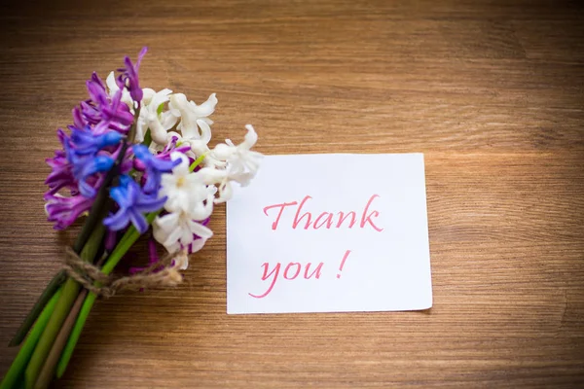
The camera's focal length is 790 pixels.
The photo places the surface at 491,65 at a depth of 0.45 m.
The blue flower located at 89,155 appears at a camera distance of 0.37 m.
The actual distance between the blue flower located at 89,155 and the surface at 311,192 is close to 0.13 m.
Comparing how far the surface at 311,192 and the white hyacinth located at 182,177 are from the camera, the nearer is the white hyacinth located at 182,177.
The range from the camera to the natural string knot is 0.38 m.
